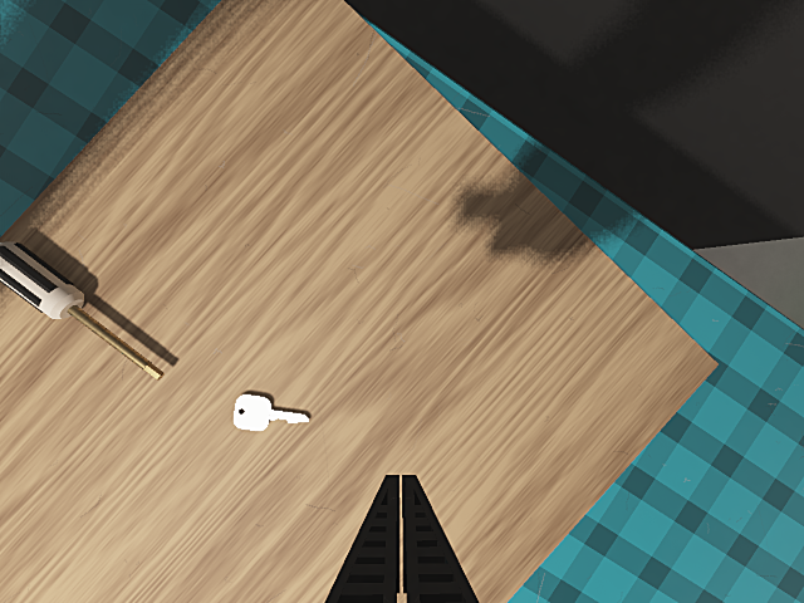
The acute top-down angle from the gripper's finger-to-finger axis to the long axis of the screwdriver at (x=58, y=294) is 40°.
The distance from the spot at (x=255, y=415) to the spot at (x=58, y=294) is 5.1in.
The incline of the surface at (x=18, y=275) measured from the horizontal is 7°.
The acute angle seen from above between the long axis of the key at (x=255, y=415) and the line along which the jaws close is 10°.
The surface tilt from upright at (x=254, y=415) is 90°.
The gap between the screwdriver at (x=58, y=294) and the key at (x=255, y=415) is 1.7in.
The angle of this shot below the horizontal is 86°.
